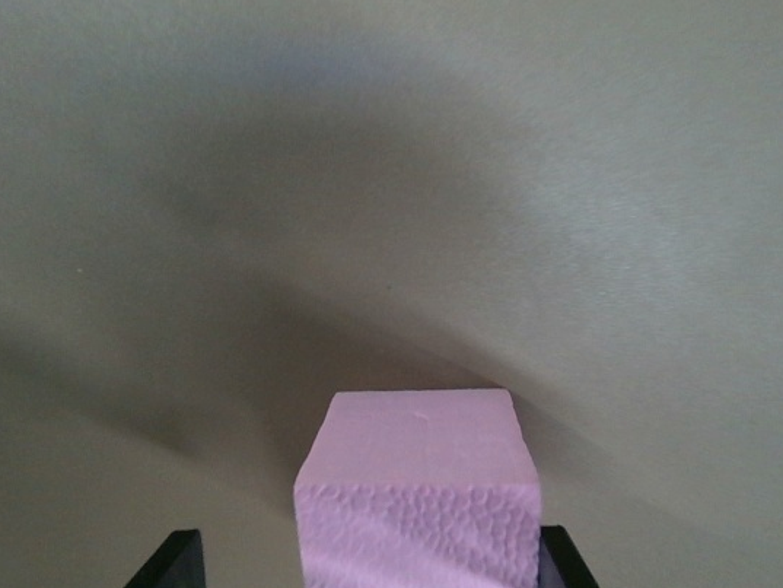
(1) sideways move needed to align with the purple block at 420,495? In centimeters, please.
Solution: 1.3 right
